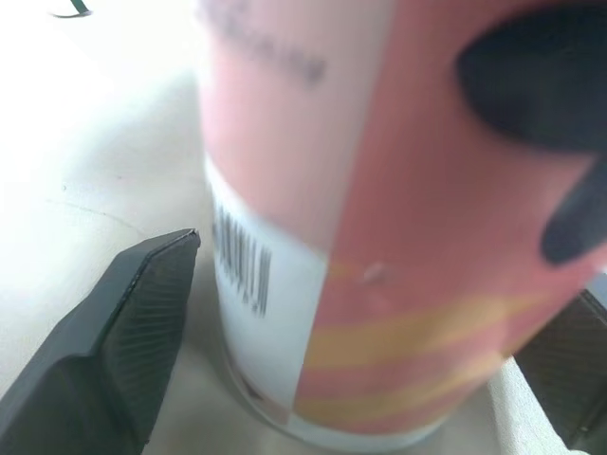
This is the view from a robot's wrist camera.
farther from camera: the point at (x=358, y=427) than the point at (x=326, y=60)?
a: No b: Yes
b
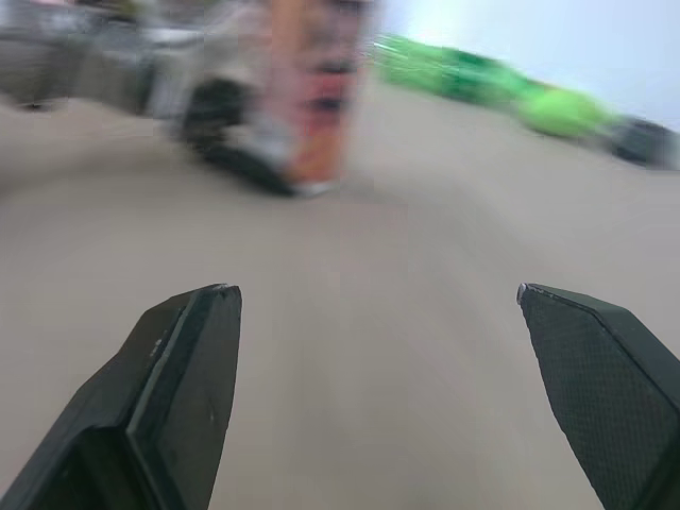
farther from camera: the point at (x=663, y=358) than the point at (x=281, y=17)?
a: No b: Yes
a
